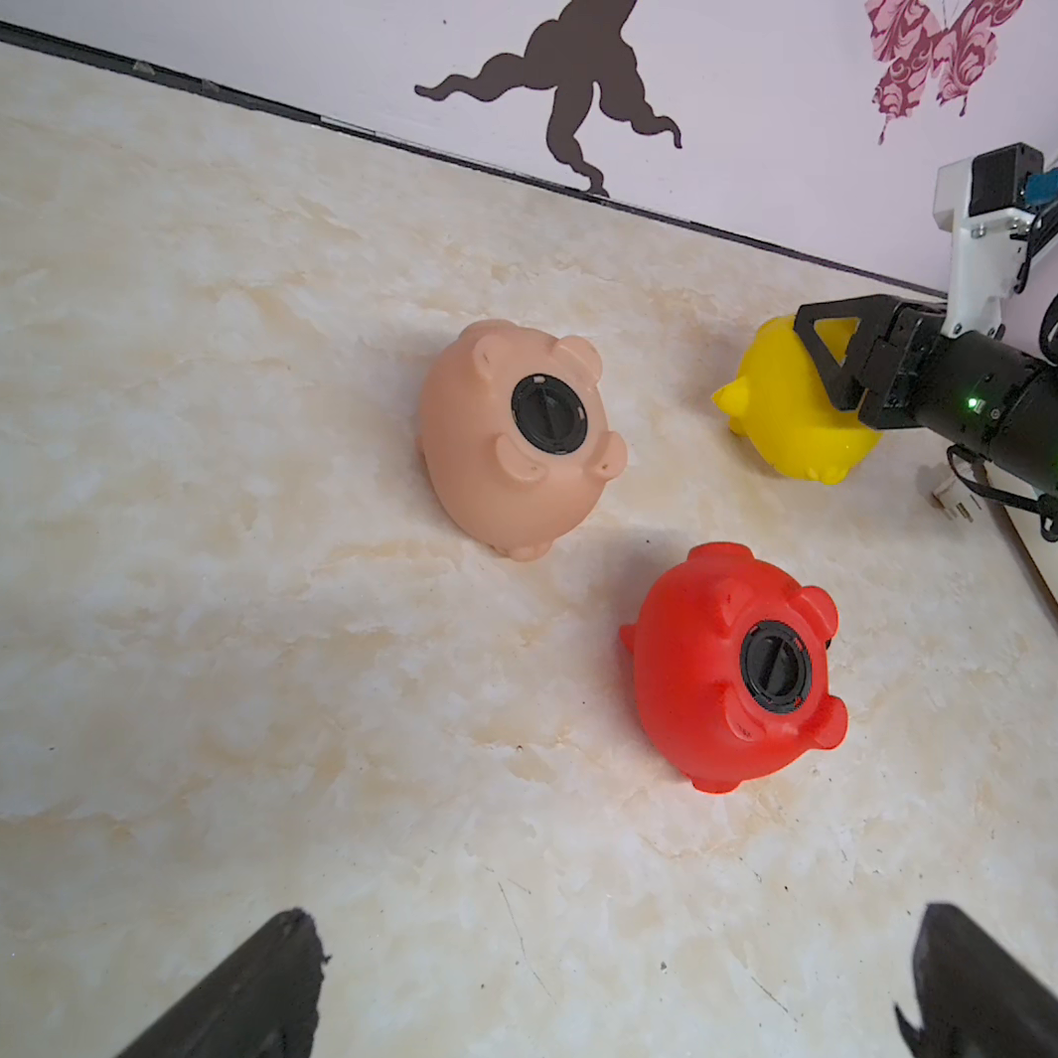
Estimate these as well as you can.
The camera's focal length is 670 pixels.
**After exchanging the two side halves of this picture, would the left half contain the yellow piggy bank @ (812, 440)?**
yes

**To bring the red piggy bank @ (732, 635) to the middle of the view, should the image content be dragged right or left?**
left

**If a person looks straight into the lens, is the peach-pink piggy bank @ (527, 453) on their right side relative to the yellow piggy bank @ (812, 440)?**
yes

